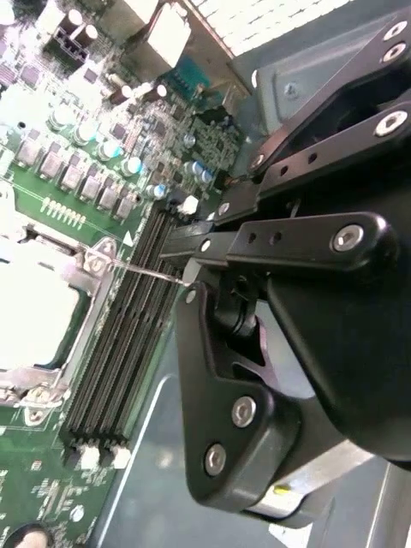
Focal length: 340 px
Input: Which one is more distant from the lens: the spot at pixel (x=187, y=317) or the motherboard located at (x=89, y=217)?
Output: The motherboard located at (x=89, y=217)
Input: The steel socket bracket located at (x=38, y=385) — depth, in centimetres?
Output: Approx. 16.3 centimeters
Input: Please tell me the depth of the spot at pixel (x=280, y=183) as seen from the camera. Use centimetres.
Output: Approx. 9.0 centimeters
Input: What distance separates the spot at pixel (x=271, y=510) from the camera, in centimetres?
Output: Approx. 7.3 centimeters
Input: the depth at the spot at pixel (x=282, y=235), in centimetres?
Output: Approx. 7.9 centimeters
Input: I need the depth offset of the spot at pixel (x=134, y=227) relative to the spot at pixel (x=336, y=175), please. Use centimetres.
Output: Approx. 11.9 centimeters
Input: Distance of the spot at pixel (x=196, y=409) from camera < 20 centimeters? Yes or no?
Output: Yes
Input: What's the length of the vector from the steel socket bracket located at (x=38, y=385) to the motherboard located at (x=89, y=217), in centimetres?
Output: Approx. 8.7 centimeters
